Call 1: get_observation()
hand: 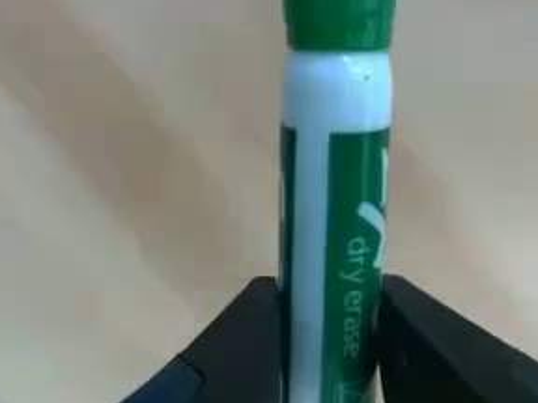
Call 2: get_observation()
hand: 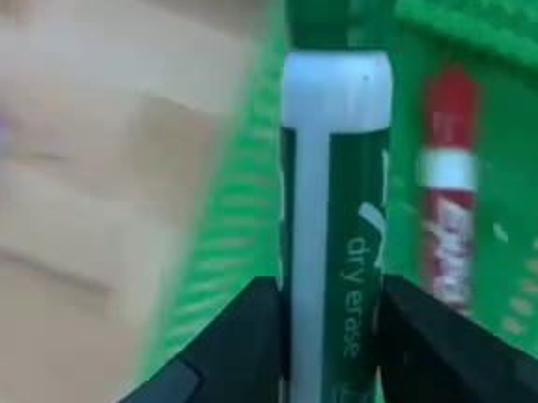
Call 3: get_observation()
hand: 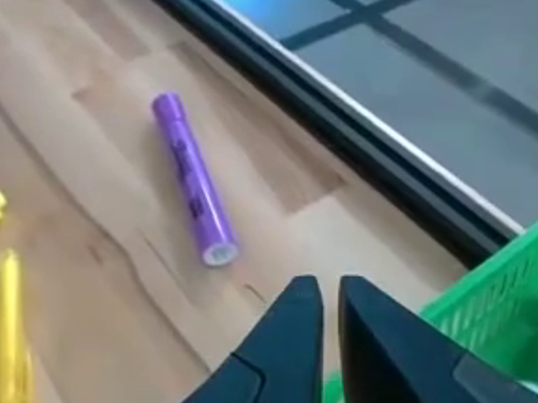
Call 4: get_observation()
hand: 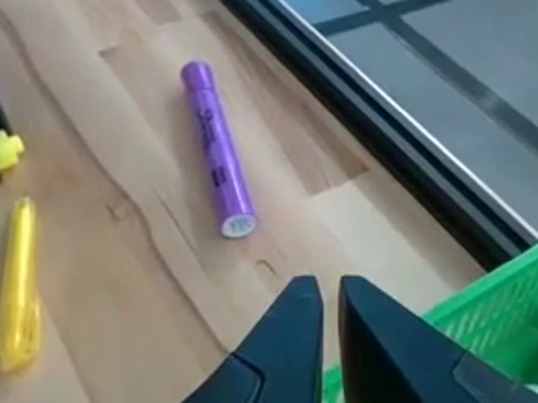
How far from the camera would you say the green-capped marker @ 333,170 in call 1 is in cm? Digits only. 8.4
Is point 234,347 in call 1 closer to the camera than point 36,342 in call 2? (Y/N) Y
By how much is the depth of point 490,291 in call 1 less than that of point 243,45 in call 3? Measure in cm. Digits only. 24.3
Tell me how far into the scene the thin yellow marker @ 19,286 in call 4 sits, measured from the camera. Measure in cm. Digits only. 25.5
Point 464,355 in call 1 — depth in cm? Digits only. 7.5
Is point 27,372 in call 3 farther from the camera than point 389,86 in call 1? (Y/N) Y
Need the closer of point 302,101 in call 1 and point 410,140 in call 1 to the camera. point 302,101 in call 1
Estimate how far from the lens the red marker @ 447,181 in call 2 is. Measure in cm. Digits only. 19.3
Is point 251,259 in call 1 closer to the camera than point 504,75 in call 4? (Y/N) Y
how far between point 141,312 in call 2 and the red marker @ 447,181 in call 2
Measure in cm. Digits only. 12.0
